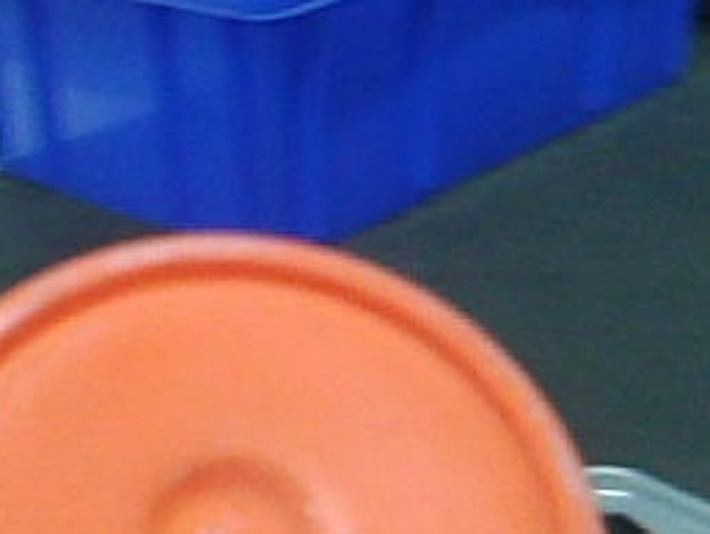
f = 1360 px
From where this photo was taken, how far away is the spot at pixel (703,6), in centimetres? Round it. Maybe 121 cm.
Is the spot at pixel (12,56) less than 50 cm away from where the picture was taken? no
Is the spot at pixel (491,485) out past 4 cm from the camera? yes
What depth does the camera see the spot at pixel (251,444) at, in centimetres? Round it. Approximately 10 cm.
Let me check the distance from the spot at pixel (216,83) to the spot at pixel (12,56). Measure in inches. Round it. ~9 in
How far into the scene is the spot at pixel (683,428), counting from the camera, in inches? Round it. Depth: 25 in.
